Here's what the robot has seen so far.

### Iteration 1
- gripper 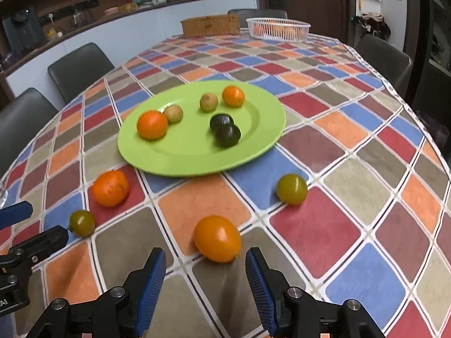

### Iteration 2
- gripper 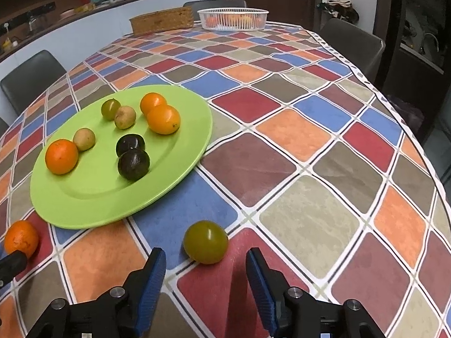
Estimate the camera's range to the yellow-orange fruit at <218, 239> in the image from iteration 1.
14.2 cm.

